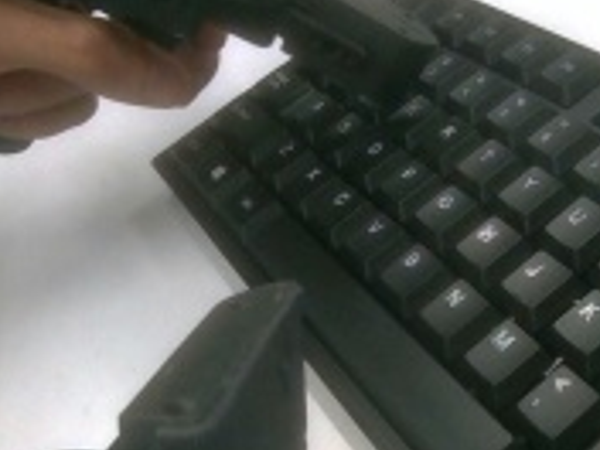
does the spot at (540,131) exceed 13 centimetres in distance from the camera Yes.
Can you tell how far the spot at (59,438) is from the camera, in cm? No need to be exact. 24 centimetres.
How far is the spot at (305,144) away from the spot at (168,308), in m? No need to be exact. 0.07 metres.
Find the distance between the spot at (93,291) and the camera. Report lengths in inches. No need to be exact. 11 inches.
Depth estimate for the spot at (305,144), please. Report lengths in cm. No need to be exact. 26 centimetres.
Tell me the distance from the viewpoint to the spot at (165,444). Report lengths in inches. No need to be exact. 3 inches.
